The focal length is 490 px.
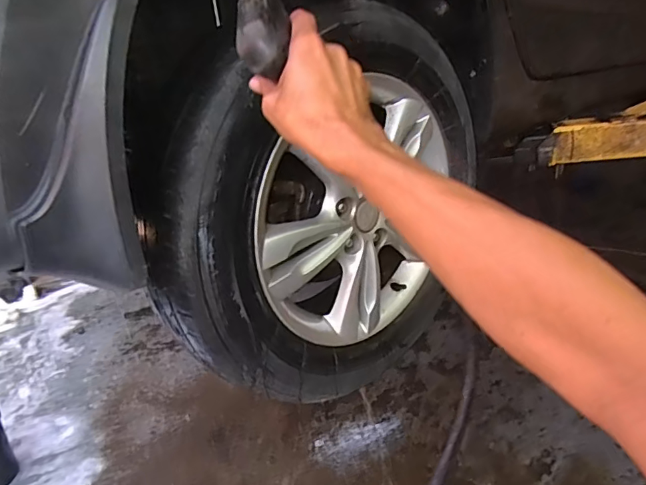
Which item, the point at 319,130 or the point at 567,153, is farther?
the point at 567,153

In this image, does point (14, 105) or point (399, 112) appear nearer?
point (14, 105)

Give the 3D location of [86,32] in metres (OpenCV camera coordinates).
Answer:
(-0.221, -0.196, 0.473)

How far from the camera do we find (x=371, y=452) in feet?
7.002

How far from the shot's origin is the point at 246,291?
693 mm

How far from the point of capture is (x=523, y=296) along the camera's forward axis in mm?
293

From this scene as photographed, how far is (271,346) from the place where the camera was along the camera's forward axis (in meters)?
0.741

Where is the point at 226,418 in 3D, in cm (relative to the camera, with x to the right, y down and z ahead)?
(-46.1, 85.0, 241.4)

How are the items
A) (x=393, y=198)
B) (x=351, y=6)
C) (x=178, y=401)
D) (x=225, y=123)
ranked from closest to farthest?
(x=393, y=198) < (x=225, y=123) < (x=351, y=6) < (x=178, y=401)

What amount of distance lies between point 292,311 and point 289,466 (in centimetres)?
159.0

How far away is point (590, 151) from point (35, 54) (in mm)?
1259

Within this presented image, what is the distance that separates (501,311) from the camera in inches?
12.05

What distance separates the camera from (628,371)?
0.842 ft

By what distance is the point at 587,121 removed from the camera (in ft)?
4.142

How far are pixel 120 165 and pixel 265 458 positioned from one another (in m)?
1.960

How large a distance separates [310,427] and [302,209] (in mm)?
1793

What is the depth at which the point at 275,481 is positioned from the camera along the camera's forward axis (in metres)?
2.065

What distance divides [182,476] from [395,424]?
3.146 ft

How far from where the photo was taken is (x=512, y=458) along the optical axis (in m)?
1.923

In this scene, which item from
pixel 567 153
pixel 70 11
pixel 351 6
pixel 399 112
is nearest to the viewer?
pixel 70 11

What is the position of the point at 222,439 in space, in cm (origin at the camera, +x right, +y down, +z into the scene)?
(-45.7, 90.3, 229.6)

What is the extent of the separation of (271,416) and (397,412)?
0.610 m

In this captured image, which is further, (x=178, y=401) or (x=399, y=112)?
(x=178, y=401)
